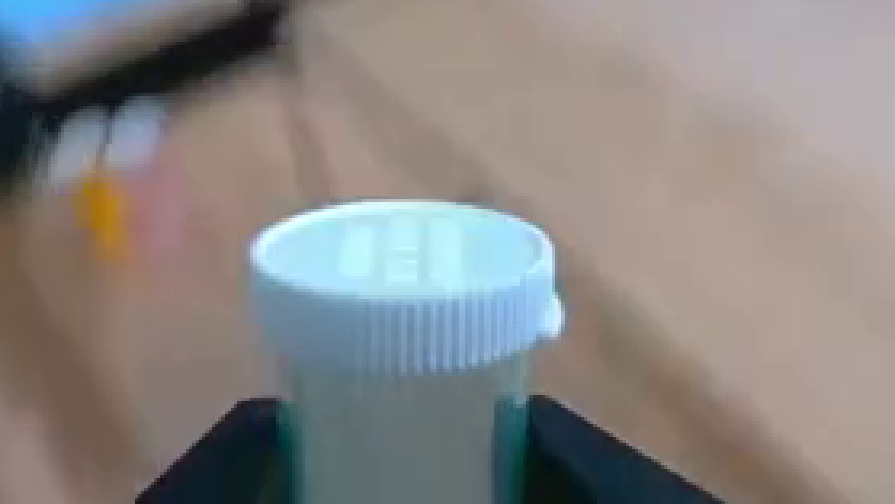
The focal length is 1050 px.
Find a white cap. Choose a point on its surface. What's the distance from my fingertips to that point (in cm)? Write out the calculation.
Where the fingertips would meet: pixel (410, 438), depth ~ 10.9 cm
White cap: pixel (399, 280), depth ~ 9.1 cm
Forward = object depth - fingertip depth = 9.1 - 10.9 = -1.8 cm
Right of the fingertips ~ -0.3 cm
Down from the fingertips ~ -1.7 cm
Straight-line distance = sqrt(forward**2 + right**2 + down**2) = sqrt((-1.8)**2 + (-0.3)**2 + (-1.7)**2) = 2.5 cm
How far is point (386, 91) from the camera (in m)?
0.353
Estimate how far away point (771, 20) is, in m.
0.331
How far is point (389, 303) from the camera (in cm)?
8.8
